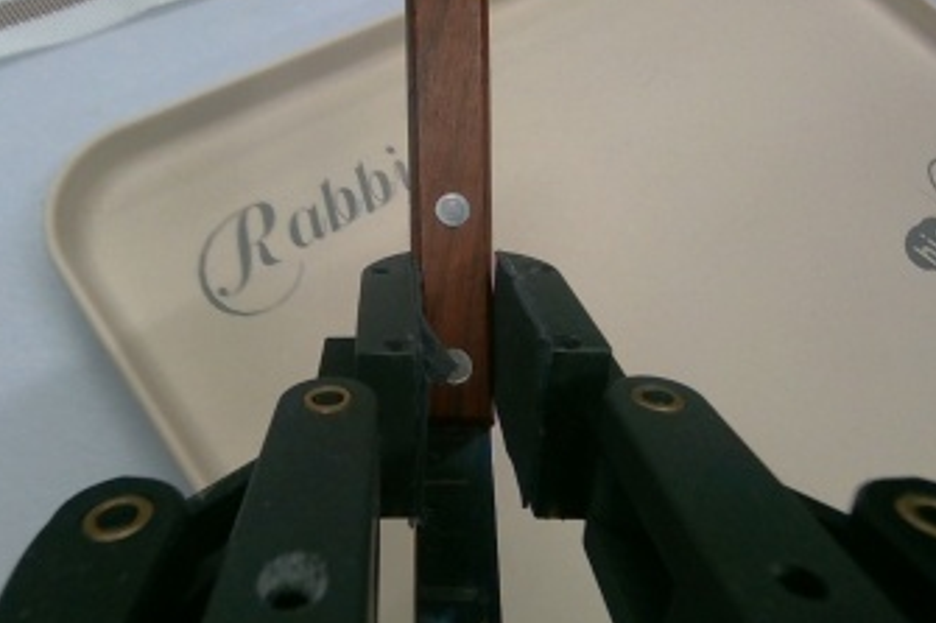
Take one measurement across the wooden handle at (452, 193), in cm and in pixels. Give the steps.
True span ≈ 1.2 cm
Endpoints: (412, 194), (487, 193)
Span in pixels = √((487 − 412)² + (194 − 193)²) = 75 px
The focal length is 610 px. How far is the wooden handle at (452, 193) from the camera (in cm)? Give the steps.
Distance = focal length × true span / span in pixels = 610 × 1.2 / 75 = 9.8 cm
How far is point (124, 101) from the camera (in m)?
0.194
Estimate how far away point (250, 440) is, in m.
0.157
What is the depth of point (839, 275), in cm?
22.0
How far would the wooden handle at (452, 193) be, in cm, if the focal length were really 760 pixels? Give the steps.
Distance = focal length × true span / span in pixels = 760 × 1.2 / 75 = 12.2 cm
